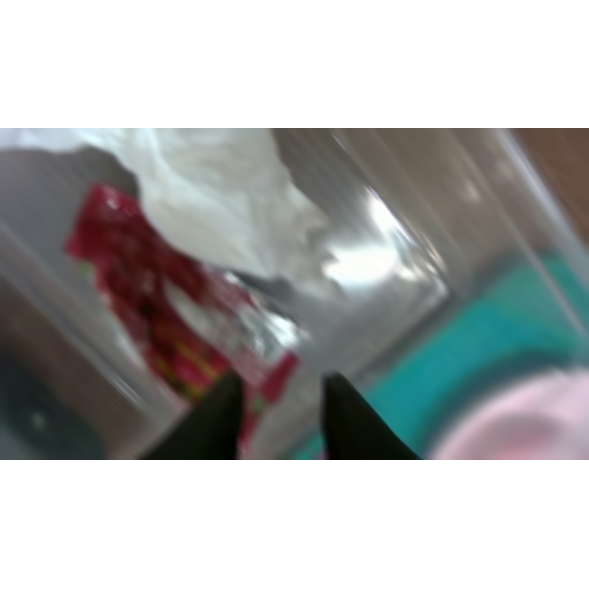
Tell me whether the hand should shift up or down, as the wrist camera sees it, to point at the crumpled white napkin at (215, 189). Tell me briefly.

Up, in its own frame.

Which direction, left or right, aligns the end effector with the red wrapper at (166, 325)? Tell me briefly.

Going by the photo, left.

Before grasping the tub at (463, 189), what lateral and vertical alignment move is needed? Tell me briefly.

Shift 100 mm to the right and 18 mm up.

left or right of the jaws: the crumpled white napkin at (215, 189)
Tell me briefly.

Left for the crumpled white napkin at (215, 189).

